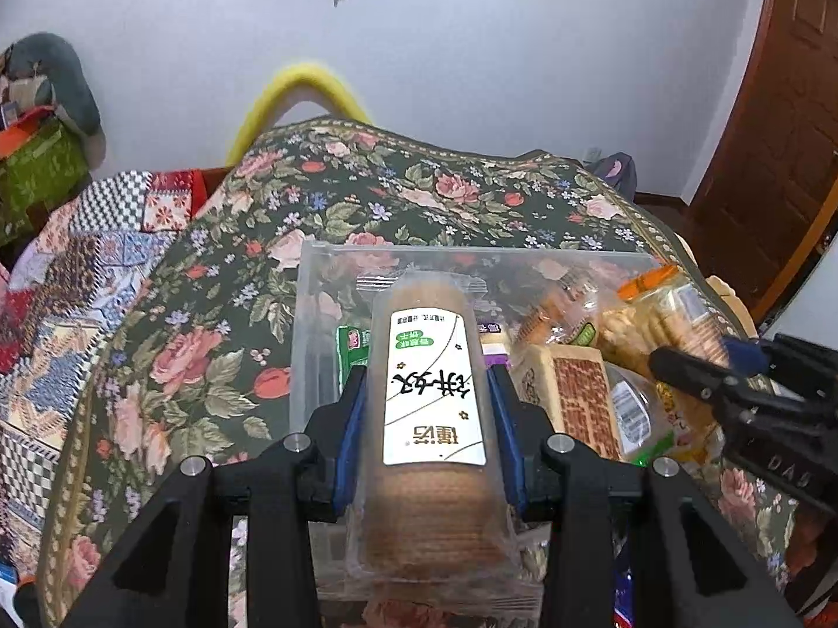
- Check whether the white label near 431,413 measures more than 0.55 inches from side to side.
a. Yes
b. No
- a
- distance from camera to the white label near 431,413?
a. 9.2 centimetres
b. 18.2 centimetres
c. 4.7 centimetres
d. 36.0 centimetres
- a
